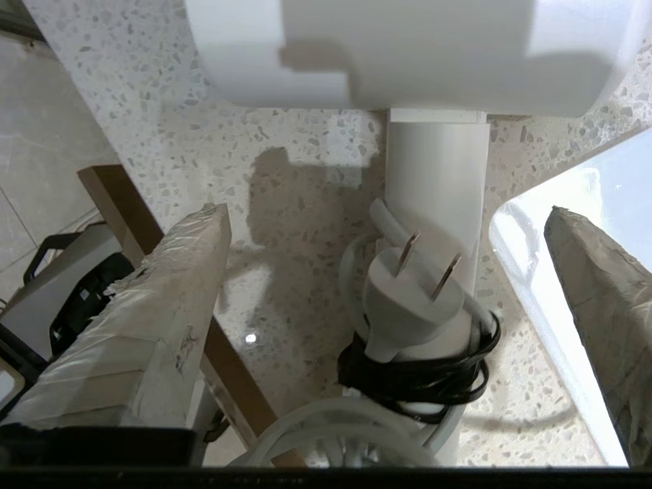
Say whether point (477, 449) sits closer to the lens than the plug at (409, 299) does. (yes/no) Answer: No.
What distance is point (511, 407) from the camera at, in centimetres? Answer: 20.1
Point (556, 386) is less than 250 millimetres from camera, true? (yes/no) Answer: Yes.
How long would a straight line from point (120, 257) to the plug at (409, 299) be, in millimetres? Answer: 867
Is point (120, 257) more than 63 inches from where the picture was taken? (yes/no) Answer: No.
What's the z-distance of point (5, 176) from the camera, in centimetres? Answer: 115.6
